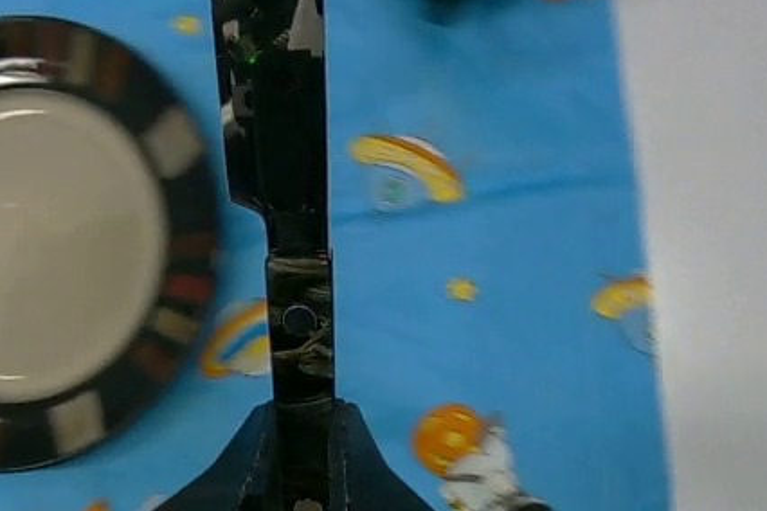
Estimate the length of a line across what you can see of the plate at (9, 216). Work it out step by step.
Real size ≈ 22.1 cm
Edge pixels: (9, 18), (9, 470)
Size in pixels = 470 - 18 = 452 px
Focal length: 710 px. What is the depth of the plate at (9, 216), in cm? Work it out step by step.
Depth = focal length × real size / size in pixels = 710 × 22.1 / 452 = 34.7 cm
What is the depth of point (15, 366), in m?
0.35
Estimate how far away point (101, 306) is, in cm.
34.5
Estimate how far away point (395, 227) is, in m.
0.34
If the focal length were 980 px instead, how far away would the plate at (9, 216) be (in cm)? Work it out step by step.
Depth = focal length × real size / size in pixels = 980 × 22.1 / 452 = 47.9 cm
